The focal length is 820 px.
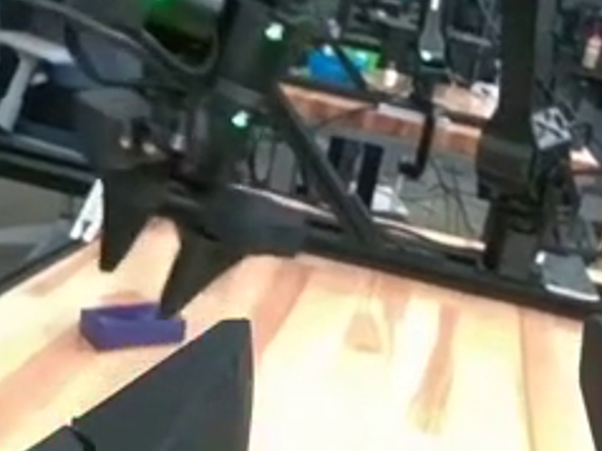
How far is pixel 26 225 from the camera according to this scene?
3020mm

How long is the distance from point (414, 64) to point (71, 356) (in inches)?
63.45

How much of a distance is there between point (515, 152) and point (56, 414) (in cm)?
44.5

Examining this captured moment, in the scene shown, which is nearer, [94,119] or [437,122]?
[94,119]

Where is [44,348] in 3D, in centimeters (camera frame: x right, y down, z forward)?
(-15.9, 7.7, 52.4)

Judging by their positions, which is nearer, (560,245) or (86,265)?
(86,265)

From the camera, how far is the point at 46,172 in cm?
85.0

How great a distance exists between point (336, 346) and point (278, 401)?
10.2 centimetres

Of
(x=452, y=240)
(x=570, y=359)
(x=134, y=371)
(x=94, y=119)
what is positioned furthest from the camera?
(x=452, y=240)

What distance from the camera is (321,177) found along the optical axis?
77.7 centimetres

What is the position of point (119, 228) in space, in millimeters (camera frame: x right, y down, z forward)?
(-121, 2, 562)

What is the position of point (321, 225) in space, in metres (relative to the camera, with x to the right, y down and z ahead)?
(0.022, 0.000, 0.826)

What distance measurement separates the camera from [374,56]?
7.107ft

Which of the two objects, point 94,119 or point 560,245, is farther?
point 560,245

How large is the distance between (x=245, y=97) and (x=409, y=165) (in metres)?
1.28

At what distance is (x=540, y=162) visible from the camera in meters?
0.71

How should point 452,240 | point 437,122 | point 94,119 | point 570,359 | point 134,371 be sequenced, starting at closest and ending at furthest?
point 94,119, point 134,371, point 570,359, point 452,240, point 437,122

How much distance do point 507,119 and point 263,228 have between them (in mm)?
332

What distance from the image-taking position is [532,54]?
0.68 meters

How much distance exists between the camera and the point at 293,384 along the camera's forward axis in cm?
53.6

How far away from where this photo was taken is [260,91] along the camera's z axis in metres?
0.51

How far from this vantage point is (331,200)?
781 millimetres

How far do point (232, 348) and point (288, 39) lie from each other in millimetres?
424
